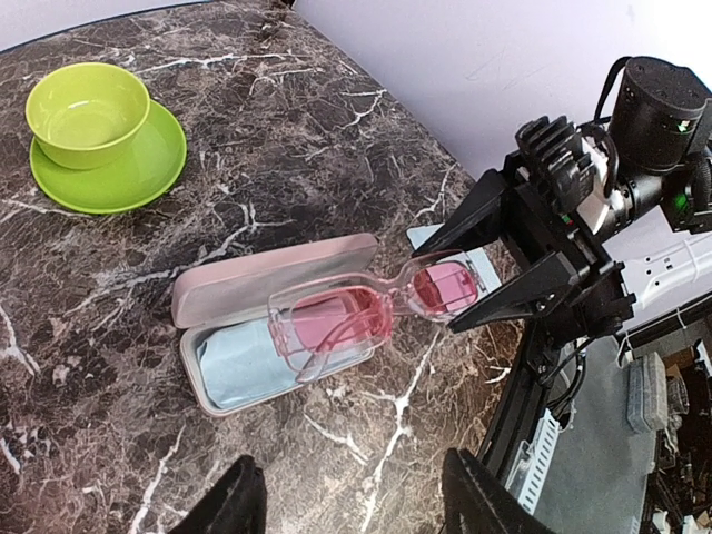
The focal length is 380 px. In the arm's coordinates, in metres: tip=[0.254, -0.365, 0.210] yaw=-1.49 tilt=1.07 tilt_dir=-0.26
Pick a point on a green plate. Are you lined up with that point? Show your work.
Green plate: at (122, 186)
Going straight down, the gripper lands at: (214, 470)
Offset right in the image ≈ -0.120 m
Offset up in the image ≈ 0.213 m
Image right, in the arm's axes = (cos(yaw), sin(yaw)) = (cos(-1.49), sin(-1.49)) = (0.081, -0.997)
Image up, in the arm's axes = (-sin(yaw), cos(yaw)) = (0.997, 0.081)
Move = offset right × image right + offset up × image up = -0.120 × (0.081, -0.997) + 0.213 × (0.997, 0.081) = (0.203, 0.137) m
Goal = tip + move = (0.254, -0.365) + (0.203, 0.137) = (0.457, -0.228) m
Distance to move = √(0.203² + 0.137²) = 0.245 m
Lined up (within 0.02 m)? 0.245 ≥ 0.02, so no
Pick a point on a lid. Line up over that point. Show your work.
Lid: at (214, 292)
Going straight down, the gripper lands at: (214, 470)
Offset right in the image ≈ -0.025 m
Offset up in the image ≈ 0.107 m
Image right, in the arm's axes = (cos(yaw), sin(yaw)) = (cos(-1.49), sin(-1.49)) = (0.081, -0.997)
Image up, in the arm's axes = (-sin(yaw), cos(yaw)) = (0.997, 0.081)
Move = offset right × image right + offset up × image up = -0.025 × (0.081, -0.997) + 0.107 × (0.997, 0.081) = (0.105, 0.034) m
Goal = tip + move = (0.254, -0.365) + (0.105, 0.034) = (0.359, -0.331) m
Distance to move = √(0.105² + 0.034²) = 0.110 m
Lined up already (within 0.02 m)? 0.110 ≥ 0.02, so no
